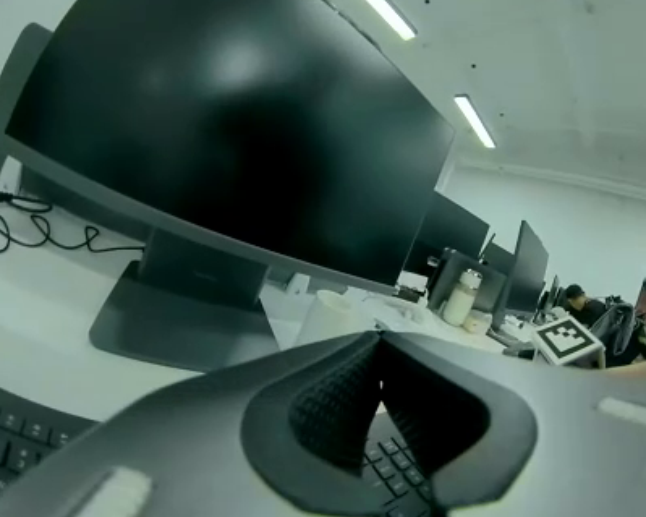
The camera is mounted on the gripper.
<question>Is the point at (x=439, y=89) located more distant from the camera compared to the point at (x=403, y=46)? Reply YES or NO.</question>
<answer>YES</answer>
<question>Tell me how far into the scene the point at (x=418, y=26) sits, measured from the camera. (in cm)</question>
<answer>From the viewpoint of this photo, the point at (x=418, y=26) is 199.0 centimetres away.</answer>
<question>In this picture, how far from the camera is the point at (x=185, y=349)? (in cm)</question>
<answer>From the lens, the point at (x=185, y=349) is about 25.1 centimetres away.</answer>
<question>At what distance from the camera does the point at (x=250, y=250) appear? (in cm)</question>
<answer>Looking through the camera, the point at (x=250, y=250) is about 27.5 centimetres away.</answer>
